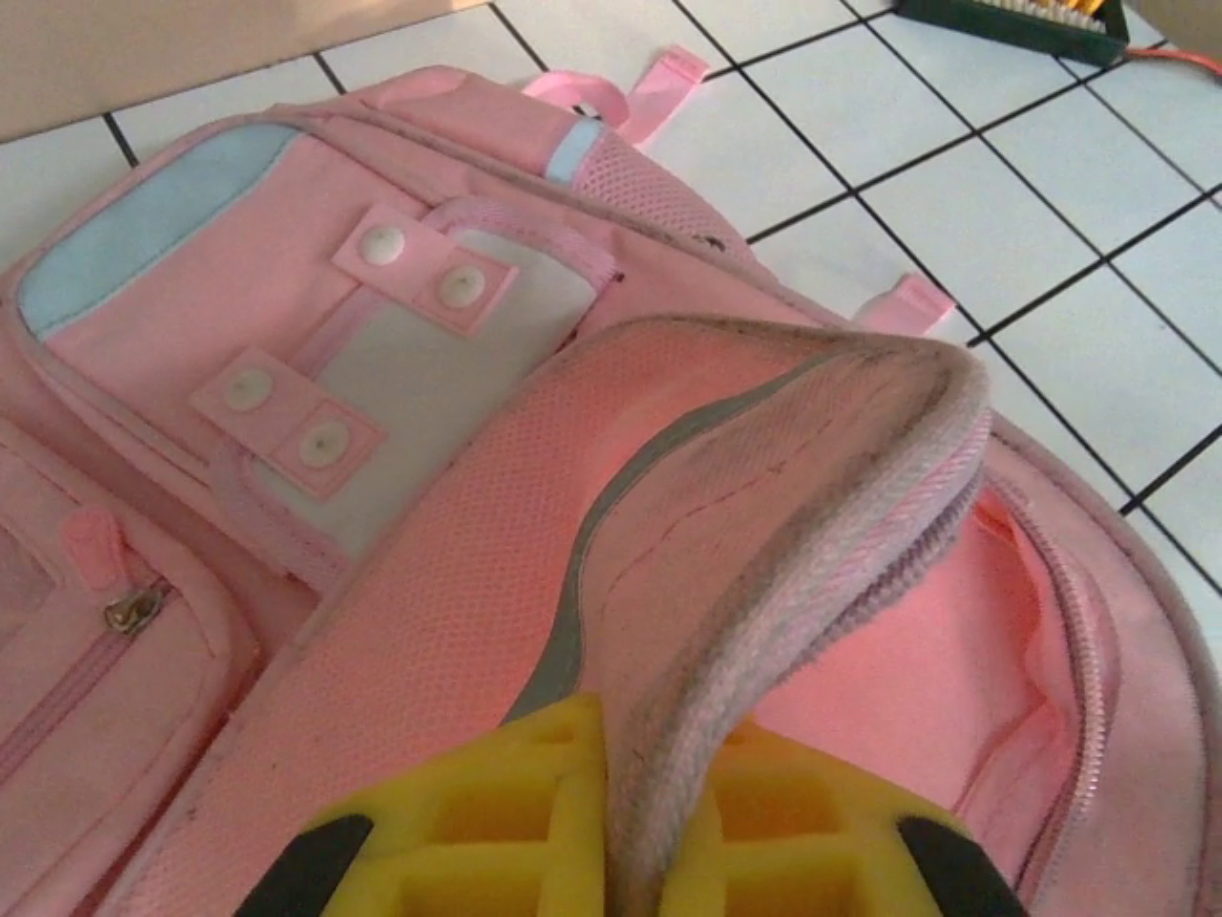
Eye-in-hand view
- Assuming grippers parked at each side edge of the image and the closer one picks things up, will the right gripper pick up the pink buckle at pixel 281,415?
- no
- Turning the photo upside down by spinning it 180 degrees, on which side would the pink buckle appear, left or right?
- right
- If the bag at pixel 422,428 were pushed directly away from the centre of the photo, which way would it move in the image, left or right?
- left
